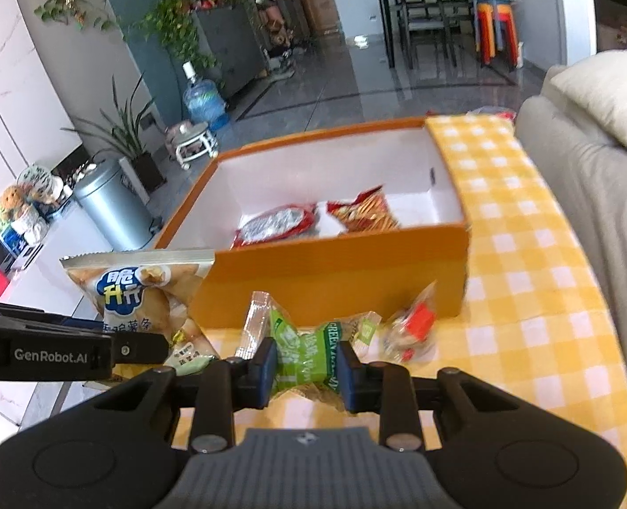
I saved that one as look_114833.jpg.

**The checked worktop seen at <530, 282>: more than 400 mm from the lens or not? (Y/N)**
N

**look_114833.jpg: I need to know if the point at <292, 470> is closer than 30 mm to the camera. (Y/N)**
N

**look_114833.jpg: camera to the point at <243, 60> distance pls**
2829 mm

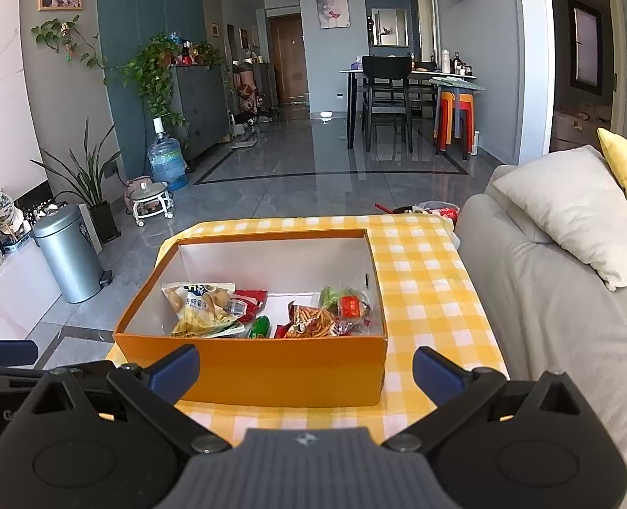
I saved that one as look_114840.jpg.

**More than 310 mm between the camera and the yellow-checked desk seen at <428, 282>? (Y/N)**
Y

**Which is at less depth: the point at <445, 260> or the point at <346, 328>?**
The point at <346, 328>

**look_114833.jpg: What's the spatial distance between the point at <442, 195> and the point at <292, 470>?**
351 mm

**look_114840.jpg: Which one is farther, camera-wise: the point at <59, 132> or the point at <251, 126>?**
The point at <251, 126>

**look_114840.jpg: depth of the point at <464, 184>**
2082 mm

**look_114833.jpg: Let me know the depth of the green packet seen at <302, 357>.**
137 mm

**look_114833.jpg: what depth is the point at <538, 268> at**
310 mm

